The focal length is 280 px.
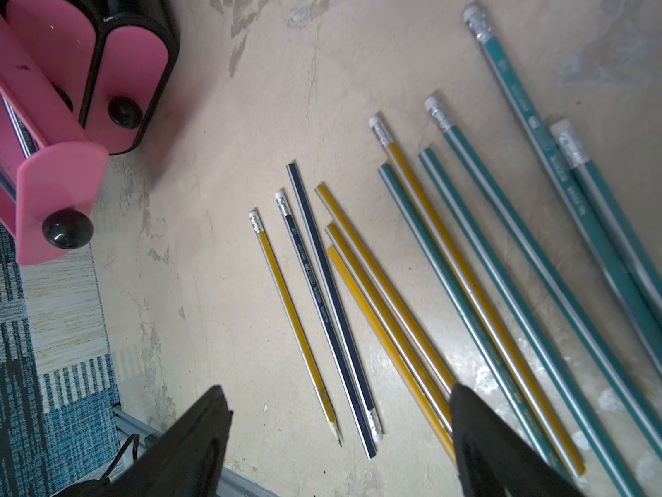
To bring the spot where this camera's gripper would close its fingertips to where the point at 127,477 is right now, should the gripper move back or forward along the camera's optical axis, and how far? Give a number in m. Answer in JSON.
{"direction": "back", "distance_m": 0.033}

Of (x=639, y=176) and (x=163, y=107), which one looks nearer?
(x=639, y=176)

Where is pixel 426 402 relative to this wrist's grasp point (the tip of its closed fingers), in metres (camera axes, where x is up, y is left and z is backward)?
(-0.033, -0.053, -0.066)

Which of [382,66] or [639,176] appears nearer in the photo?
[639,176]

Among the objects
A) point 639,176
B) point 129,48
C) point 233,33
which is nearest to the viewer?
point 639,176

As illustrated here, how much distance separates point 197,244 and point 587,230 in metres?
0.325

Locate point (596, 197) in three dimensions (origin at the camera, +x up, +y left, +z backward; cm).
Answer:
(1.8, -10.4, -10.6)

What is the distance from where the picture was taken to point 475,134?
134 millimetres

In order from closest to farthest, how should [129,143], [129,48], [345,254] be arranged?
[345,254], [129,48], [129,143]

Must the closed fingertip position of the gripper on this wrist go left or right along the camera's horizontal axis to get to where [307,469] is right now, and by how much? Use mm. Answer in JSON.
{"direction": "left", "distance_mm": 23}

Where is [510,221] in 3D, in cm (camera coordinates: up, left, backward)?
(1.2, -8.2, -12.5)

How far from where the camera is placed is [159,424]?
0.464 meters

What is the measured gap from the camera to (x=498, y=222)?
0.434 feet

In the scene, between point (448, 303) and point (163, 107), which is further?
point (163, 107)

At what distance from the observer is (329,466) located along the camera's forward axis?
225 millimetres

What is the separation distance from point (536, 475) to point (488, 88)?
0.138m

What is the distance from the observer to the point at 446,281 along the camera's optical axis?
5.73 inches

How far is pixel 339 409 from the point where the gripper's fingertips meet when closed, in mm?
131

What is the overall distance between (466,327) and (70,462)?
825 mm

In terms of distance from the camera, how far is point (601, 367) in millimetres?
112

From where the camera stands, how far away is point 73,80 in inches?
10.55

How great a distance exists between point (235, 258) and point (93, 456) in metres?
0.664

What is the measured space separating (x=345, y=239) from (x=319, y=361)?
0.308 ft

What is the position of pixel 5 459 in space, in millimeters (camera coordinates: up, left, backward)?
(-356, 587, -524)

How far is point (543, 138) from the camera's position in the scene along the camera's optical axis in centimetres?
11.3

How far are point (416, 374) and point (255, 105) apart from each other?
0.221 metres

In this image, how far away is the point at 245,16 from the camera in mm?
227
